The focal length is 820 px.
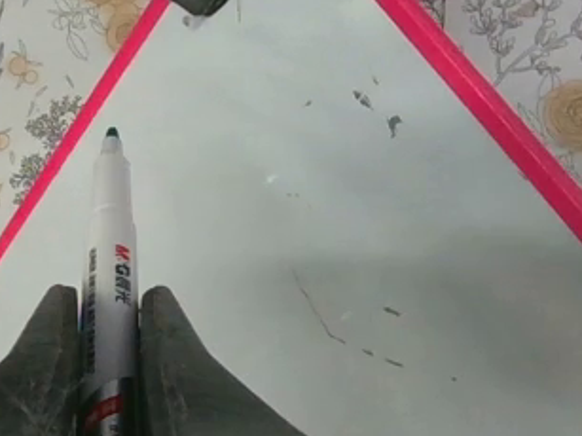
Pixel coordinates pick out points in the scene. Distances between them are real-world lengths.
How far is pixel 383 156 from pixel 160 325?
0.316 feet

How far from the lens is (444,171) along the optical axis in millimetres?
193

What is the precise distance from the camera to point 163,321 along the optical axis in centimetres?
12.0

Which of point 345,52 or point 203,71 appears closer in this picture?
point 345,52

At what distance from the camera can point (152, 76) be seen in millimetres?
239

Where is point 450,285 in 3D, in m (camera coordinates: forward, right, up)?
(0.201, 0.035, -0.015)

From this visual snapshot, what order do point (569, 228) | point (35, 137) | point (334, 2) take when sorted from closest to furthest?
point (569, 228) → point (334, 2) → point (35, 137)

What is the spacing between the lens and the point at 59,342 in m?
0.108

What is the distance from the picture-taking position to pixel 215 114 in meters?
0.228

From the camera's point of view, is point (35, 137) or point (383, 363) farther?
point (35, 137)

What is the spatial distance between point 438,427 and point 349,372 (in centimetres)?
2.5

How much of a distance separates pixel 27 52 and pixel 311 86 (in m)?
0.298

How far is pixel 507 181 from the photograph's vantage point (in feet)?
0.609

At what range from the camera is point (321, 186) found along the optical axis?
21.1 cm

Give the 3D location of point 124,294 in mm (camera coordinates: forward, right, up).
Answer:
(139, -29, -13)

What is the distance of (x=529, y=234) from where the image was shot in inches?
7.31

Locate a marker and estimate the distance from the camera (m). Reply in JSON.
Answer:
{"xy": [110, 241], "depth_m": 0.150}

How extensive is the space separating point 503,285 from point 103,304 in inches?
3.77
